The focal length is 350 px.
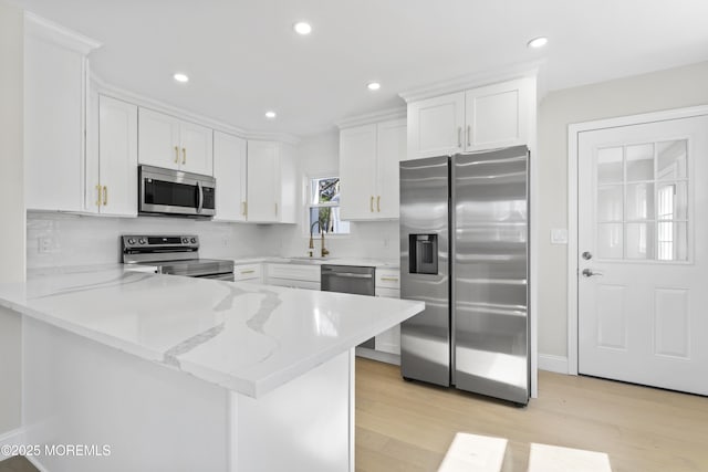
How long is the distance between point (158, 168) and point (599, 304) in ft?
13.3

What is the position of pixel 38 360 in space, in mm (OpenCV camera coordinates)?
(-1528, 605, 1679)

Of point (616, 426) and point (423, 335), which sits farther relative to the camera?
point (423, 335)

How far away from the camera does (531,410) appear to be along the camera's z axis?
2.34 metres

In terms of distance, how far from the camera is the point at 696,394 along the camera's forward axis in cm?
255

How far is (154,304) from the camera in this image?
120 cm

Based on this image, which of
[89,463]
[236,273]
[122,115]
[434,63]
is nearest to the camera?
[89,463]

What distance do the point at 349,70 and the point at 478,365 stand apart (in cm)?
239

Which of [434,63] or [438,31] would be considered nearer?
[438,31]

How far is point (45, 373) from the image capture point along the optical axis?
1.61 meters

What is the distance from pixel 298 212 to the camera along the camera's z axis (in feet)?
14.9

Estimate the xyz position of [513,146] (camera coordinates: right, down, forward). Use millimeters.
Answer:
(1135, -636, 2463)

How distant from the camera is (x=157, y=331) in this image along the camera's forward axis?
872mm

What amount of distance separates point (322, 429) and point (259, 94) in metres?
2.81

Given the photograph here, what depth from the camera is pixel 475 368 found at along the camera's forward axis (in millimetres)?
2543

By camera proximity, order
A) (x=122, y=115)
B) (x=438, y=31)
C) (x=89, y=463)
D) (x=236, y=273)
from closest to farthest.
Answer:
(x=89, y=463) < (x=438, y=31) < (x=122, y=115) < (x=236, y=273)

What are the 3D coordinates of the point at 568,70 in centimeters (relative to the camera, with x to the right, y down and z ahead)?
(163, -127, 265)

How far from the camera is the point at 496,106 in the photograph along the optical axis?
8.64 ft

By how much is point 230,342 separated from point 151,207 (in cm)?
289

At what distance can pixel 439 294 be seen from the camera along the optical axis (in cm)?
269

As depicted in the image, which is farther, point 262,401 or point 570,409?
point 570,409

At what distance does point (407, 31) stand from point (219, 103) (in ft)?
6.45

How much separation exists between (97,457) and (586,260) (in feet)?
11.1
